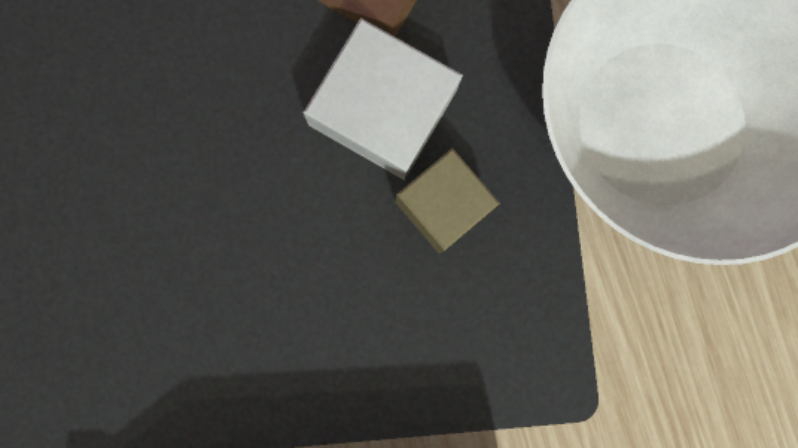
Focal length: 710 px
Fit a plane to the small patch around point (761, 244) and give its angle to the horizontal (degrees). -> Around 68°
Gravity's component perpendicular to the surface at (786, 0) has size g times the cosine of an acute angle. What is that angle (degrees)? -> Around 65°
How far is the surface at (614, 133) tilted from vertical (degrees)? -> Around 90°
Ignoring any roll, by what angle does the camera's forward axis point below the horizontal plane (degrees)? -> Around 85°
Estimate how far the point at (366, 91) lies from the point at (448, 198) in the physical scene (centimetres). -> Around 6 centimetres
